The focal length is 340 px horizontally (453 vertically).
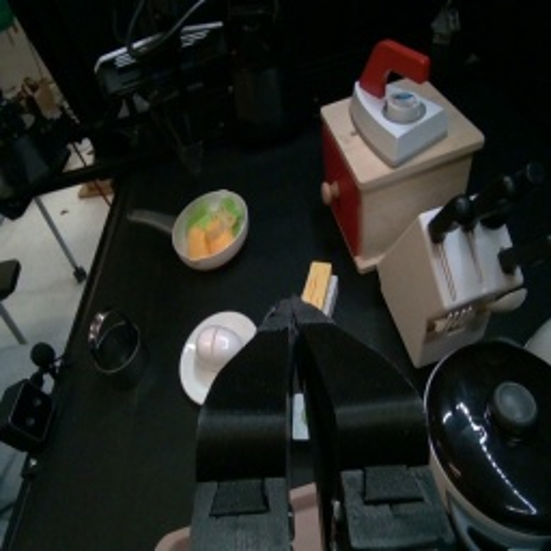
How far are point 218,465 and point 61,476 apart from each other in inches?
14.31

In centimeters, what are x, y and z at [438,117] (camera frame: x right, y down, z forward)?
(16.9, -12.5, 35.5)

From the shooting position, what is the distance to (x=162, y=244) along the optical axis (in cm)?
52.7

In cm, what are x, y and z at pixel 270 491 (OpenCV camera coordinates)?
(-0.2, 3.4, 7.0)

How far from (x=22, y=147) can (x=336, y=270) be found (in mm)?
589

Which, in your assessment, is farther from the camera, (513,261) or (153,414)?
(153,414)

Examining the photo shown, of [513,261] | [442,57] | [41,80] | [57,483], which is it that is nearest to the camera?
[513,261]

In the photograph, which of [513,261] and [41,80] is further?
[41,80]

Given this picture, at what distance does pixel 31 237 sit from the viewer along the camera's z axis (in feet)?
5.28

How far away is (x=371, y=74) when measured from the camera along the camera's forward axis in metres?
0.39

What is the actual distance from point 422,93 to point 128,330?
41.1 cm

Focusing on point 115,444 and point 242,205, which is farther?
point 242,205

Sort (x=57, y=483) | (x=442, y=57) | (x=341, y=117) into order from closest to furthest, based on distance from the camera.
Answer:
(x=57, y=483) < (x=341, y=117) < (x=442, y=57)

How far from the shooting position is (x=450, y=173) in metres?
0.38

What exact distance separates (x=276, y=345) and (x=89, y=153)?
2.631 ft

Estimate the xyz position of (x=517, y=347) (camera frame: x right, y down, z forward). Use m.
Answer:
(0.200, 0.046, 0.280)

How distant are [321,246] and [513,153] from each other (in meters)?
0.32

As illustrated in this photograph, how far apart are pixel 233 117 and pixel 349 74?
0.26 meters

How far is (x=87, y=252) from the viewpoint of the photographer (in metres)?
1.43

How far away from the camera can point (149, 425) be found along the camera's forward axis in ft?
1.17

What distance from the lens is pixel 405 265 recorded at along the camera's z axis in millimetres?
317

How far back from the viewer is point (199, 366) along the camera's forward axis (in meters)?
0.38

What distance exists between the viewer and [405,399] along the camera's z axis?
0.267 feet
